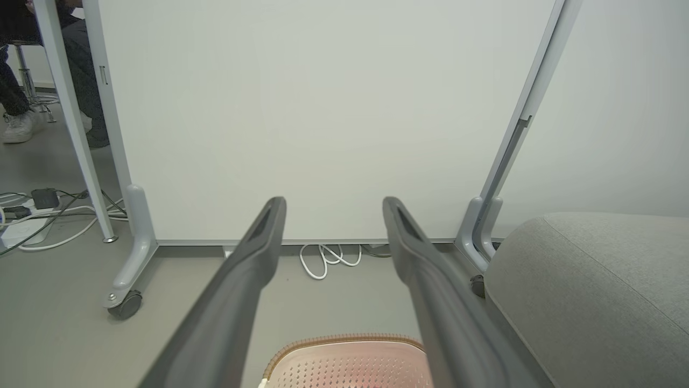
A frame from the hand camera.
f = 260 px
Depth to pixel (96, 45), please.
Around 18.9 in.

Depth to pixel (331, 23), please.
Around 21.1 in.

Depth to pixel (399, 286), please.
Around 30.5 in.

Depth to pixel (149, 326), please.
Around 22.4 in.

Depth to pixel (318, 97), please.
Around 23.7 in.

